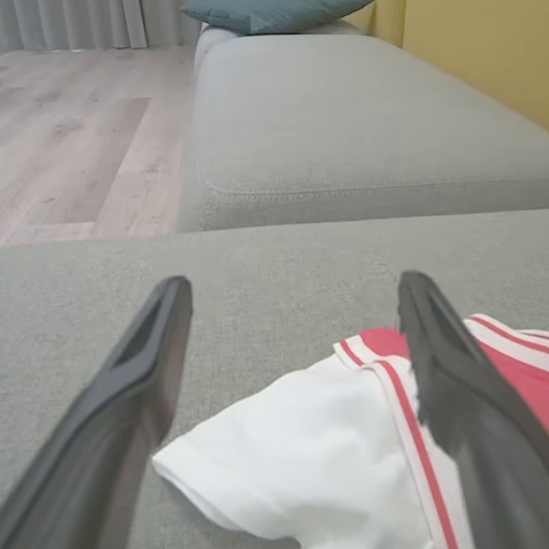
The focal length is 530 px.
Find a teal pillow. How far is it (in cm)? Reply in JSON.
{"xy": [280, 4], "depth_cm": 161.3}
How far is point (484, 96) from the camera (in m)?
0.97
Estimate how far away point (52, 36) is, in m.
3.46
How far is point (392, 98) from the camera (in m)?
0.87
